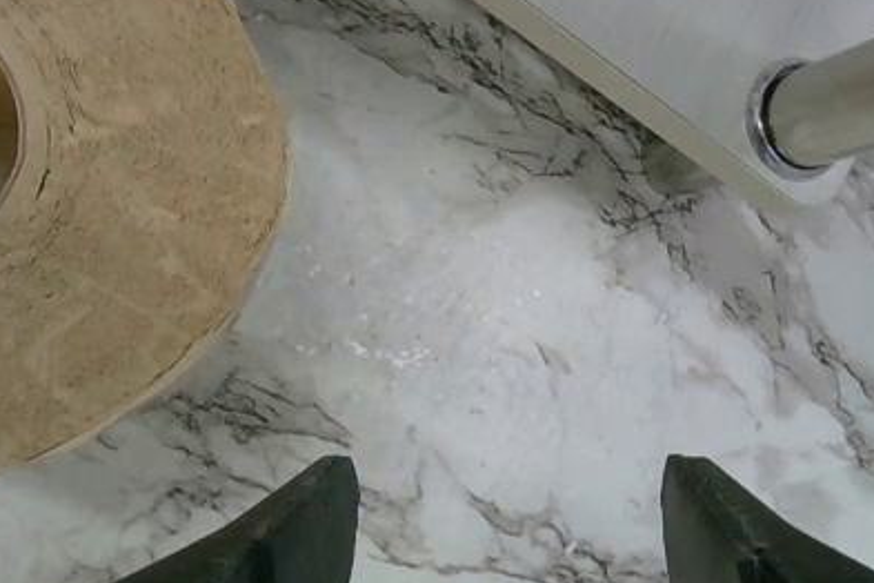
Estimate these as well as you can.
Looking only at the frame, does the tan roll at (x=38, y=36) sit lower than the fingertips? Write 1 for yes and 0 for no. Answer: 0.
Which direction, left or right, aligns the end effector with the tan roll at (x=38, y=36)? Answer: I'm going with left.
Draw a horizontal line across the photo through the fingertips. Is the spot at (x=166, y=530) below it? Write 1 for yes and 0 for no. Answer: 1.
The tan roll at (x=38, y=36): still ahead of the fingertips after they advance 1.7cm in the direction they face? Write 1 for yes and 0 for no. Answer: 1
